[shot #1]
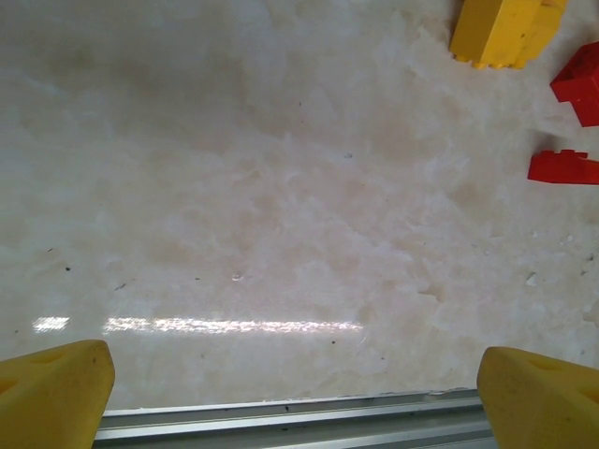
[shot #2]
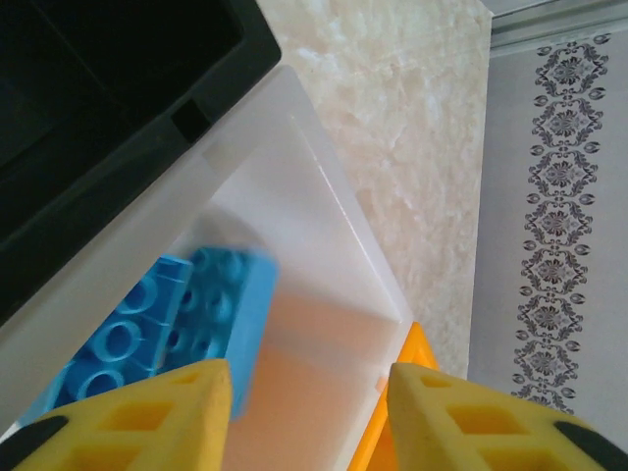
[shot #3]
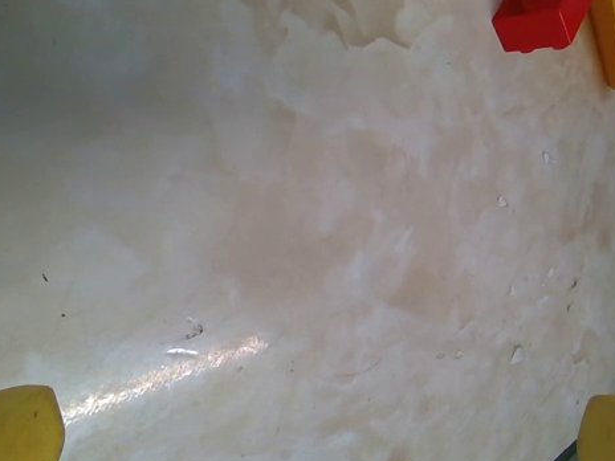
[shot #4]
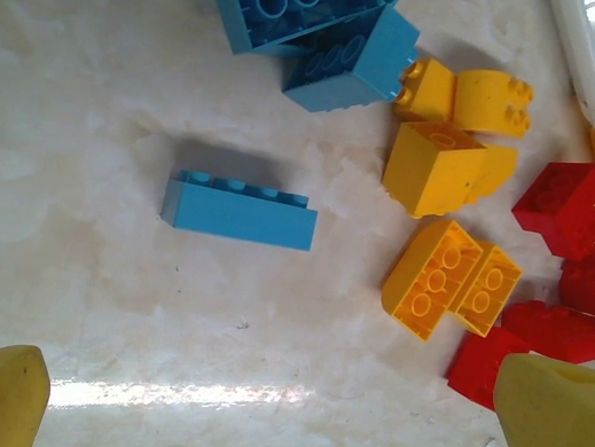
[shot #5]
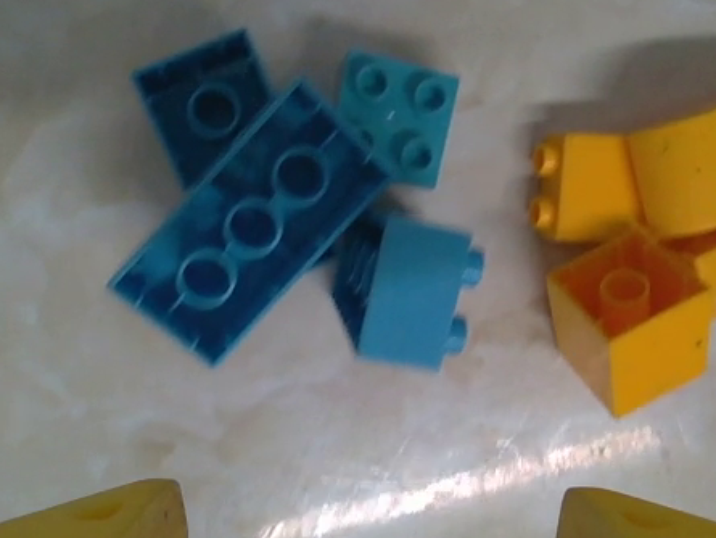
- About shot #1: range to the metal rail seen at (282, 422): 26 centimeters
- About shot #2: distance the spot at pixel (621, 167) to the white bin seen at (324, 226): 45 centimeters
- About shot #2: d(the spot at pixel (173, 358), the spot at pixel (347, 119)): 18 centimeters
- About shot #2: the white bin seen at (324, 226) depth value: 13 centimeters
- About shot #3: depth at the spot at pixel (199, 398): 16 centimeters
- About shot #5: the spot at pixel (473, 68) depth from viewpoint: 19 centimeters
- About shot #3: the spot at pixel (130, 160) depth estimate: 14 centimeters
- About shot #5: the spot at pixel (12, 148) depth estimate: 18 centimeters
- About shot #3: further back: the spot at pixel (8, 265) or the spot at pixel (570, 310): the spot at pixel (570, 310)
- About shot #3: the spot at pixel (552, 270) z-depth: 32 centimeters
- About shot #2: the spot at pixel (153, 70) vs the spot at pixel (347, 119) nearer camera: the spot at pixel (153, 70)
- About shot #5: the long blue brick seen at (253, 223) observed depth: 15 centimeters
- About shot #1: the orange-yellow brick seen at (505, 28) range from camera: 23 centimeters
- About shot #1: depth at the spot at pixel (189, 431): 24 centimeters
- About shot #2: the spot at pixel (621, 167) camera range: 42 centimeters
